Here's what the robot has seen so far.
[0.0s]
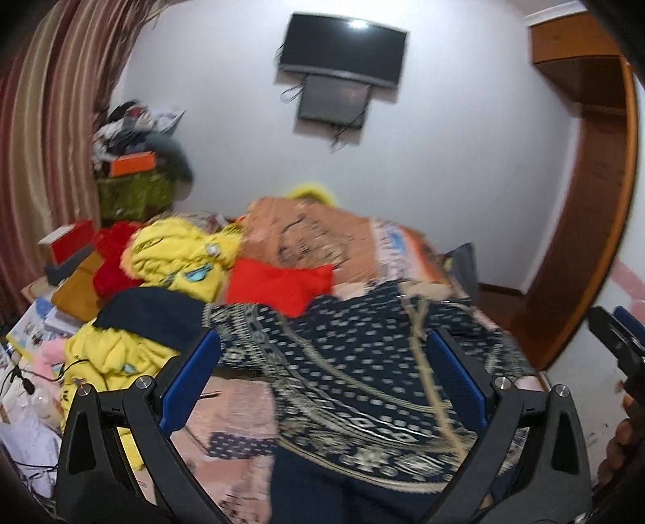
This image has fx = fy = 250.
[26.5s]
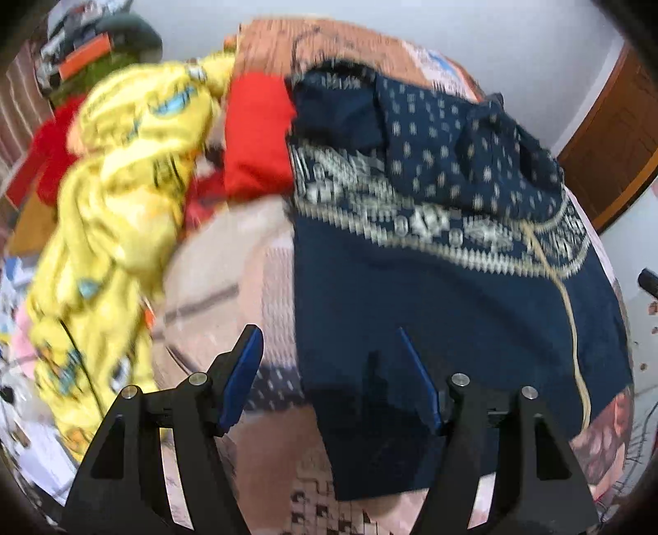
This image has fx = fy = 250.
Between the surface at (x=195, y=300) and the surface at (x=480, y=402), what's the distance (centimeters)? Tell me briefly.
Around 22.1 cm.
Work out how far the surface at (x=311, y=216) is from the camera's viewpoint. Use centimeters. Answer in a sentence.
That's 22.7 cm.
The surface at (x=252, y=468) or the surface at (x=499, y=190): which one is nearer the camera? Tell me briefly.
The surface at (x=252, y=468), by the look of it.
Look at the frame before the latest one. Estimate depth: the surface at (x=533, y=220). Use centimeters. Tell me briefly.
Roughly 153.9 cm.
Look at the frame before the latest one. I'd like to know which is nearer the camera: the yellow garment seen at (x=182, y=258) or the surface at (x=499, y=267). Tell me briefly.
Should be the yellow garment seen at (x=182, y=258).
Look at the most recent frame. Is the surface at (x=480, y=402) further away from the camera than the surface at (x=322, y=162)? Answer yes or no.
no
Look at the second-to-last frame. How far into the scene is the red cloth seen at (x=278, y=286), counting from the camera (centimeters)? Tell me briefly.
54.3 cm.
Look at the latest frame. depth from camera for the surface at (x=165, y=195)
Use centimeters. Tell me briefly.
22.3 cm, roughly.
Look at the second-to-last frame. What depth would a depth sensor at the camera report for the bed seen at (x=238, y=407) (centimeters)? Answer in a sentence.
The bed seen at (x=238, y=407) sits about 29.4 cm away.
